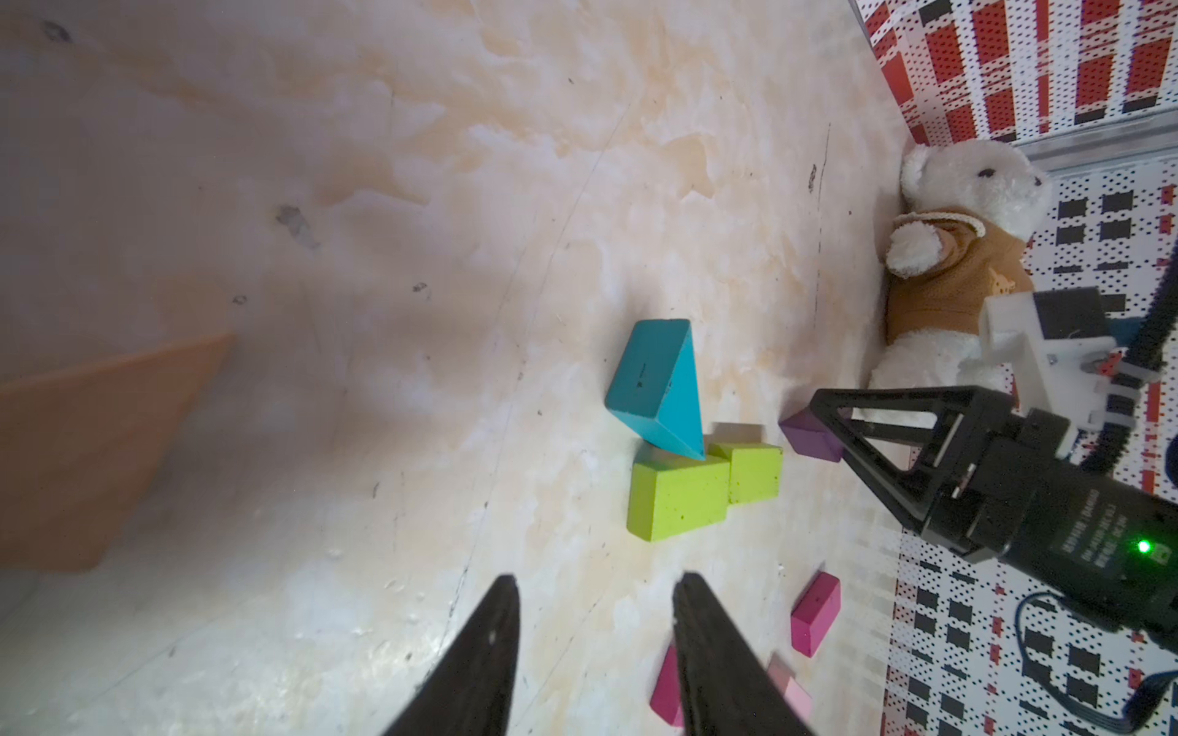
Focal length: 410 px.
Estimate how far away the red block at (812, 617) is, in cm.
32.0
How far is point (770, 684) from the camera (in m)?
0.064
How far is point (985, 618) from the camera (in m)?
0.510
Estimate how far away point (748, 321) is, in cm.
25.0
